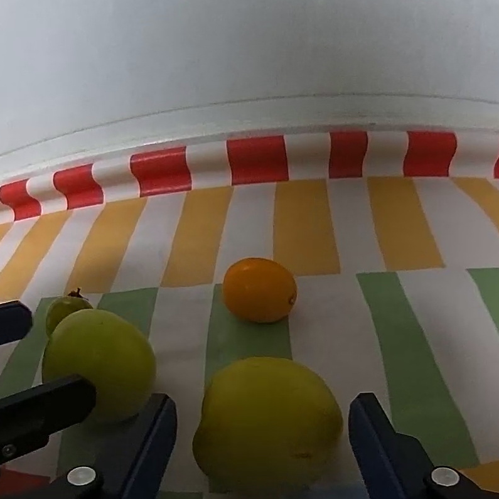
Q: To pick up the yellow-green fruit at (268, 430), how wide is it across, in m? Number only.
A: 0.044
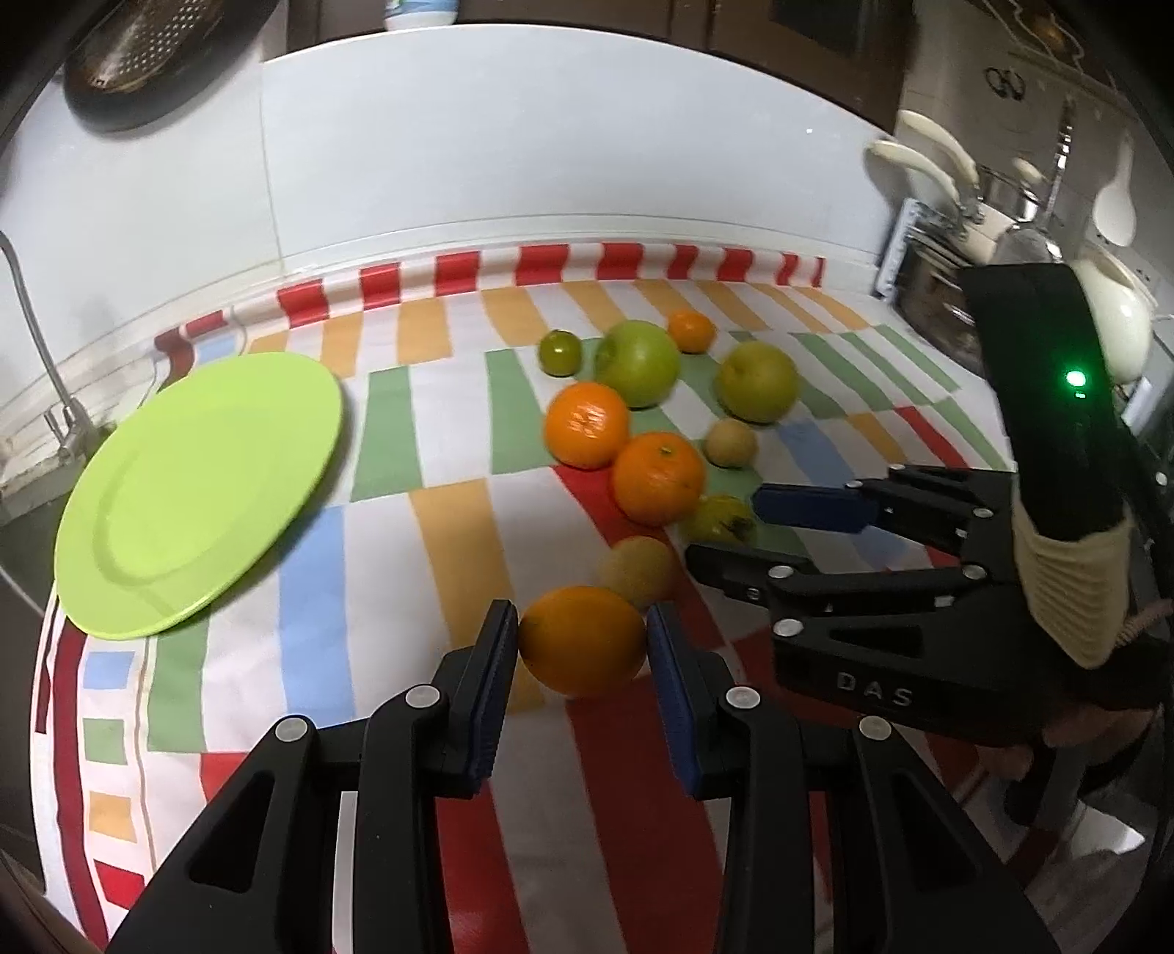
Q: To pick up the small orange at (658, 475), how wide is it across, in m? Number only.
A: 0.039
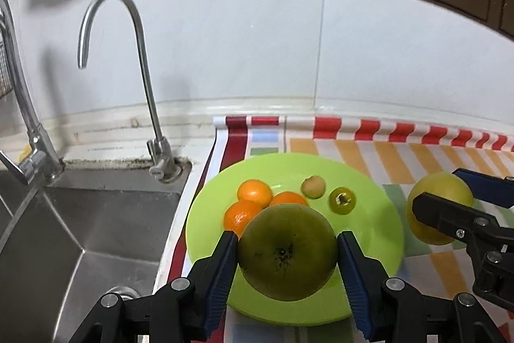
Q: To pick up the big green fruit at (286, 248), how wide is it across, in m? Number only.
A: 0.046
